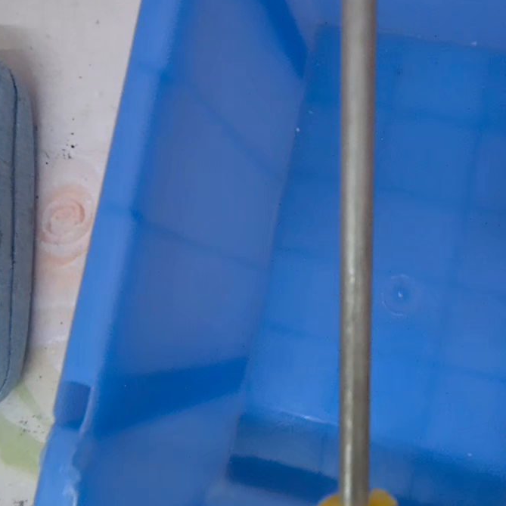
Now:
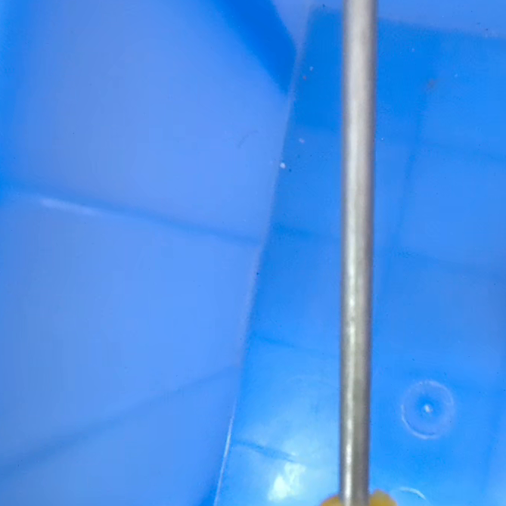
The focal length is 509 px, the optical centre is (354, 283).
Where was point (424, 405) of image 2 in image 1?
[398, 292]
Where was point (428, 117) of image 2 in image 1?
[398, 95]
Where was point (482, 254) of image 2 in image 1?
[436, 186]
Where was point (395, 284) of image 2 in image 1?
[377, 208]
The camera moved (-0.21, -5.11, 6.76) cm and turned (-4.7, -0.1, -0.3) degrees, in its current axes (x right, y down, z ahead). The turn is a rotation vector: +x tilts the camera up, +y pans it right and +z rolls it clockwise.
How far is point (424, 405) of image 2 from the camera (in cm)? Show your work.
Match in image 1: (398, 292)
Lens distortion: small, but non-square pixels can throw off triangulation
Depth ≈ 16.3 cm
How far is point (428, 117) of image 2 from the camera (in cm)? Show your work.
Match in image 1: (398, 95)
Lens distortion: small, but non-square pixels can throw off triangulation
Depth ≈ 15.9 cm
